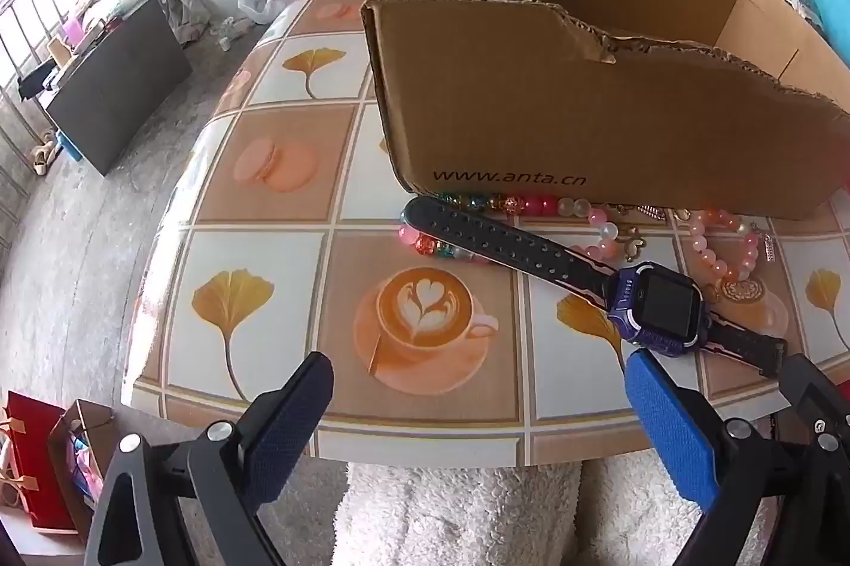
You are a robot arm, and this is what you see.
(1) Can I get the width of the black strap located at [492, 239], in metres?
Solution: 0.020 m
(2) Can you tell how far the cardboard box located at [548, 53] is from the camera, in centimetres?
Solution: 11.2 cm
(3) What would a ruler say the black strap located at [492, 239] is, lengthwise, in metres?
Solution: 0.110 m
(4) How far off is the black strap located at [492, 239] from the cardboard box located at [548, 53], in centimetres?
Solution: 9.2 cm
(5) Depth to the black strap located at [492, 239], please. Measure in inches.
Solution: 7.0 in
